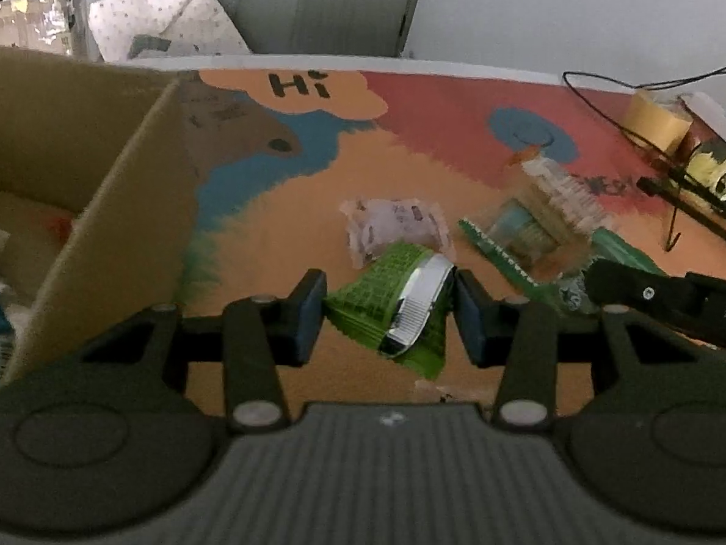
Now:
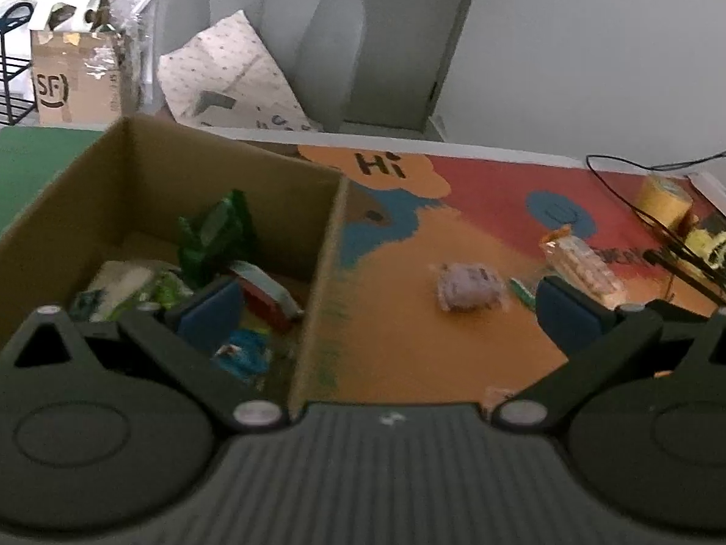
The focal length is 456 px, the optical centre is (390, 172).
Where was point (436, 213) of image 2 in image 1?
[364, 138]
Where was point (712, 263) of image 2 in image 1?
[720, 194]
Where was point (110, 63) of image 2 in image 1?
[60, 26]
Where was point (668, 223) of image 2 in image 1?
[665, 147]
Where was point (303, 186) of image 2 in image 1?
[128, 100]
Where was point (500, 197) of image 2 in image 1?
[453, 116]
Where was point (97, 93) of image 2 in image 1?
hidden
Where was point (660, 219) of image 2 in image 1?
[656, 142]
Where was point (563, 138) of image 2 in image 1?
[540, 64]
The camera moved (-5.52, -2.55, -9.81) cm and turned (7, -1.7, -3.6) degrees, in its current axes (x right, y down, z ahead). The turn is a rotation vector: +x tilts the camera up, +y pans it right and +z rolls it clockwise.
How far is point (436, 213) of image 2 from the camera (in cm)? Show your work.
In image 1: (364, 138)
Lens distortion: small
With the camera's turn undone = (364, 138) rotated by (-7, 1.7, 3.6) degrees = (378, 193)
Disparity in x = 378 - 436 = -58 px
Pixels from centre = 378 - 390 = -12 px
Depth = (focal length * move right - pixels from centre * move ahead) / disparity = (456 * (-5.52) - (-12) * (-9.81)) / (-58) = (-2517.12 - 117.72) / (-58) = -2634.84 / (-58) = 45.4 cm
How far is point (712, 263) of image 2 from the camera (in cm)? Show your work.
In image 1: (720, 194)
Lens distortion: too large to triangulate
Estimated depth: about 48.1 cm
